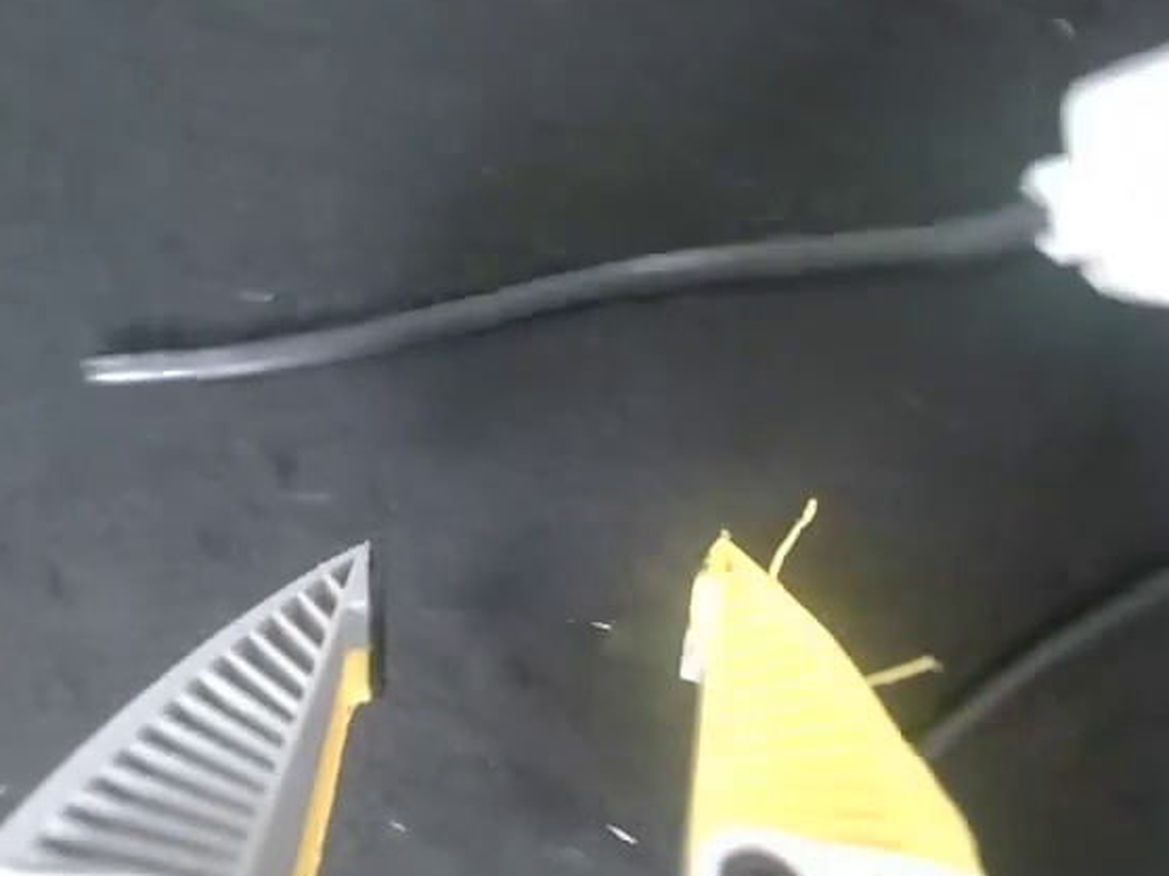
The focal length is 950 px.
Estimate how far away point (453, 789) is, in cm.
16.0
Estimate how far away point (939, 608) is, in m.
0.150
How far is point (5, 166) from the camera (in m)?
0.132
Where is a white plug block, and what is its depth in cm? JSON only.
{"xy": [1096, 191], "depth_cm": 12.1}
